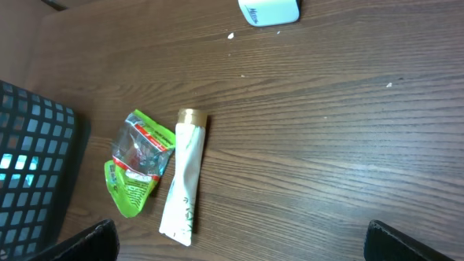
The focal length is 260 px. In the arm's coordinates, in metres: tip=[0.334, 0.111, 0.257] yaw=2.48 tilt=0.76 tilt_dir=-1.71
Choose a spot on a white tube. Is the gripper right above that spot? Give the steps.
White tube: pixel (176, 225)
Going straight down, the gripper lands at: (329, 206)
Offset right in the image ≈ -0.229 m
Offset up in the image ≈ -0.034 m
Image right, in the arm's axes = (cos(yaw), sin(yaw)) = (cos(2.48), sin(2.48)) = (-0.789, 0.614)
Image up, in the arm's axes = (-sin(yaw), cos(yaw)) = (-0.614, -0.789)
Move = offset right × image right + offset up × image up = -0.229 × (-0.789, 0.614) + (-0.034) × (-0.614, -0.789) = (0.202, -0.114) m
New position = tip + move = (0.334, 0.111) + (0.202, -0.114) = (0.536, -0.003) m
Distance to move = √(0.202² + (-0.114)²) = 0.232 m
Lined up (within 0.02 m)? 0.232 ≥ 0.02, so no
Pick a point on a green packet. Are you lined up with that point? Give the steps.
Green packet: pixel (143, 145)
Going straight down, the gripper lands at: (329, 206)
Offset right in the image ≈ -0.309 m
Offset up in the image ≈ 0.099 m
Image right, in the arm's axes = (cos(yaw), sin(yaw)) = (cos(2.48), sin(2.48)) = (-0.789, 0.614)
Image up, in the arm's axes = (-sin(yaw), cos(yaw)) = (-0.614, -0.789)
Move = offset right × image right + offset up × image up = -0.309 × (-0.789, 0.614) + 0.099 × (-0.614, -0.789) = (0.183, -0.268) m
New position = tip + move = (0.334, 0.111) + (0.183, -0.268) = (0.517, -0.157) m
Distance to move = √(0.183² + (-0.268)²) = 0.325 m
Lined up (within 0.02 m)? 0.325 ≥ 0.02, so no
